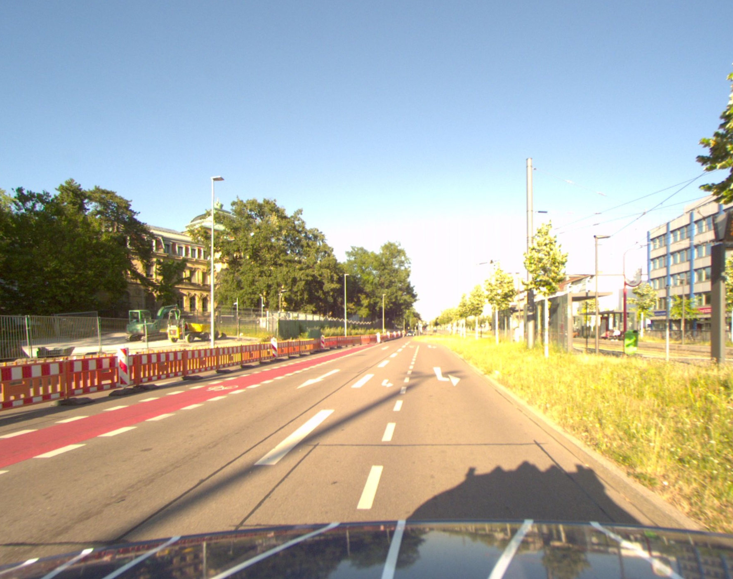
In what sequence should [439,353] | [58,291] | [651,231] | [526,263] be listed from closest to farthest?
[526,263], [439,353], [58,291], [651,231]

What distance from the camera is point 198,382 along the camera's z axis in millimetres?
13587

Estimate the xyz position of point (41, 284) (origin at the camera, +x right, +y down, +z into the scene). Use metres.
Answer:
(-27.17, -0.13, 34.83)

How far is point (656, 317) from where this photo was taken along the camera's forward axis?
182 ft

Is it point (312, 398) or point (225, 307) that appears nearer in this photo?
point (312, 398)

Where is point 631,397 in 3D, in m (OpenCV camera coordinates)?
(4.94, 1.99, 6.35)

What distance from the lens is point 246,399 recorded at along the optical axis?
975cm

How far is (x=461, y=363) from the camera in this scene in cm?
1694

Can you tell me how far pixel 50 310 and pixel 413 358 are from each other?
3313 centimetres

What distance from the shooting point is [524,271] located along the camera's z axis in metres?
15.0

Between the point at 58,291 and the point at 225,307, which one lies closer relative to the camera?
the point at 58,291

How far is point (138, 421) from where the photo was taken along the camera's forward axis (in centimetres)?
780

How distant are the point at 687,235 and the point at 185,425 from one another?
2634 inches

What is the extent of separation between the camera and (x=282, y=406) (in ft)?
27.8

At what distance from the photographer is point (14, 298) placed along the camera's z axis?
35136 millimetres

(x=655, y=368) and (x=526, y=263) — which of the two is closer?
(x=655, y=368)

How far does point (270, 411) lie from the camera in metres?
8.01

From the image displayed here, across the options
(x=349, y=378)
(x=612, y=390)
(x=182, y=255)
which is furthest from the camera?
(x=182, y=255)

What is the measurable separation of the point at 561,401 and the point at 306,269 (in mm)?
60782

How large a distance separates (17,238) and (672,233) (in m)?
78.3

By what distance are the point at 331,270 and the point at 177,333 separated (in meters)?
35.3

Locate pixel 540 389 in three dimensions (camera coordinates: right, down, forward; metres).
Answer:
(4.10, 2.34, 8.25)

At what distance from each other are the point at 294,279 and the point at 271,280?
4066 millimetres
